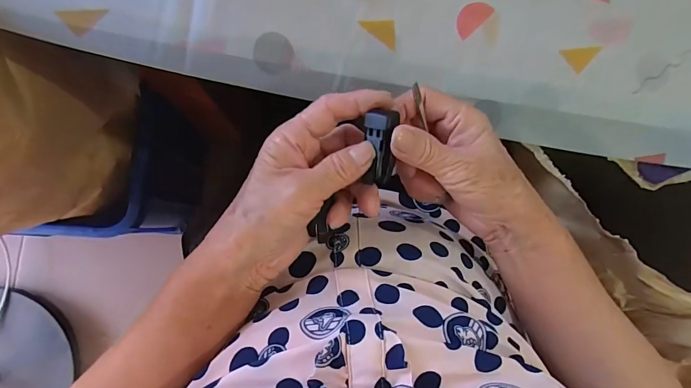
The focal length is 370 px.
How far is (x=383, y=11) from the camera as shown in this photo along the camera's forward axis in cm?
31.2

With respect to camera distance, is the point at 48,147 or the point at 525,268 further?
the point at 48,147

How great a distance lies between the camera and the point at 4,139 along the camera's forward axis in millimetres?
304

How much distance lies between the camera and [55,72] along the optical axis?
0.378m

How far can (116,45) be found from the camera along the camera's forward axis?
0.293 metres

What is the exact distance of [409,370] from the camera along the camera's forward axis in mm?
202

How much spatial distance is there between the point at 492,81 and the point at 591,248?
17.7 cm

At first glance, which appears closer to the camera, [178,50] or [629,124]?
[178,50]

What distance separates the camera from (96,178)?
52.3 cm

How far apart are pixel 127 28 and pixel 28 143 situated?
0.140m

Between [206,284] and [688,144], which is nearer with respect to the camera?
[206,284]

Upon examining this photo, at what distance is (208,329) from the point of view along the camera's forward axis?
9.28 inches

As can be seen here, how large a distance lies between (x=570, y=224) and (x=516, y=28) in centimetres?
18.5

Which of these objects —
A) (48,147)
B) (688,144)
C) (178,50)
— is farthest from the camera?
(48,147)

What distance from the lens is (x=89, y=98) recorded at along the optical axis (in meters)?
0.430

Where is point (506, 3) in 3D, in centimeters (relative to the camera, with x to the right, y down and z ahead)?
(13.7, -16.1, 32.0)

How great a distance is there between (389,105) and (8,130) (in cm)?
30.2

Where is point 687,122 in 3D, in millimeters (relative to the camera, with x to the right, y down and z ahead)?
(301, -63, 325)

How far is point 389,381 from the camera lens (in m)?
0.205

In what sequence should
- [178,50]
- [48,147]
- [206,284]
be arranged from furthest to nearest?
[48,147] > [178,50] > [206,284]

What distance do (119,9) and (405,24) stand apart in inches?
8.81

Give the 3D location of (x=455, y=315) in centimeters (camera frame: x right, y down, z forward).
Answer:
(7.1, 7.9, 23.6)

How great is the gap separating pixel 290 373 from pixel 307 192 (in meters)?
0.103
